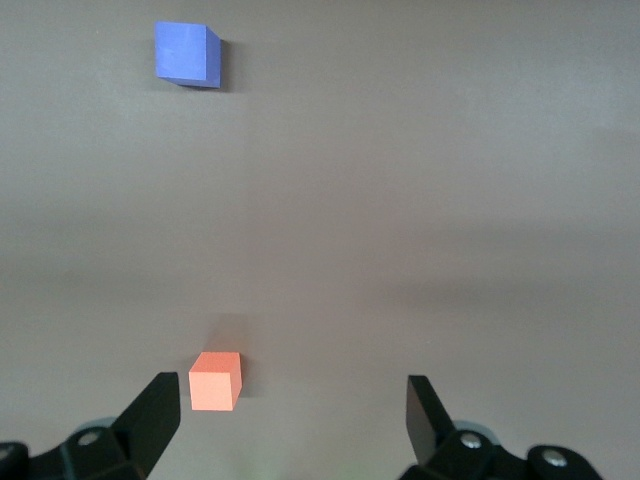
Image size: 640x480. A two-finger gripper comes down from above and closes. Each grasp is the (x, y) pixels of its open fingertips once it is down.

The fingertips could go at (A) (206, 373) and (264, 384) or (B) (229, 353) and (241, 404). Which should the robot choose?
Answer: B

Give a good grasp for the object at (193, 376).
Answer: [[188, 377], [246, 386]]

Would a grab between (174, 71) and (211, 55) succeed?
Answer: No

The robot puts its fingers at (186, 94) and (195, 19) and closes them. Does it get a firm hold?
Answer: Yes

